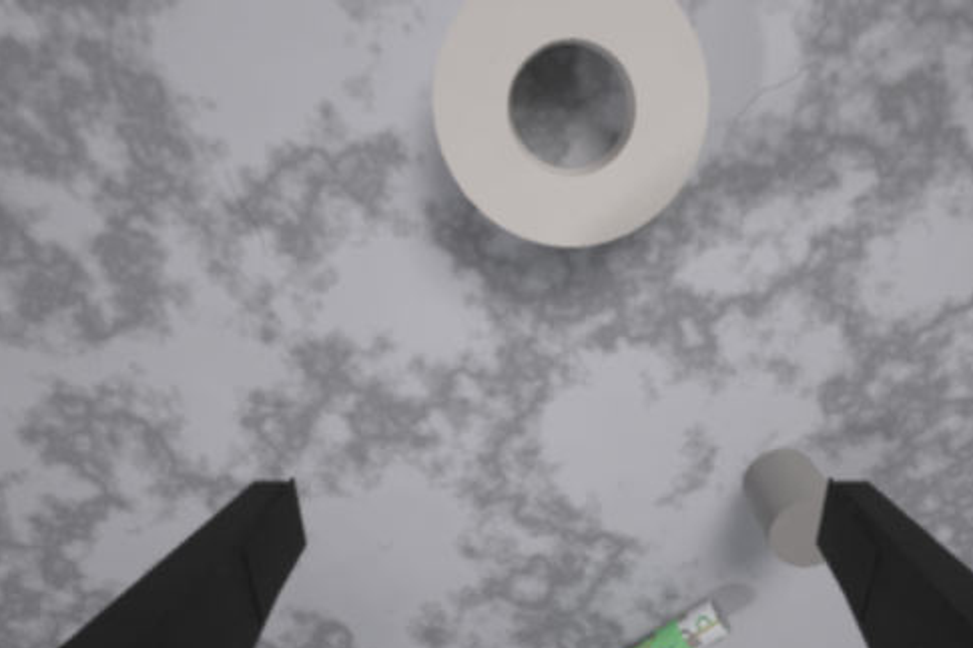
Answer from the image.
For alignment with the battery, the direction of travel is right.
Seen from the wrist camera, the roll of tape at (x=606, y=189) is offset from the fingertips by 1.2 cm right.
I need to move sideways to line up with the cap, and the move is 6.8 cm right.
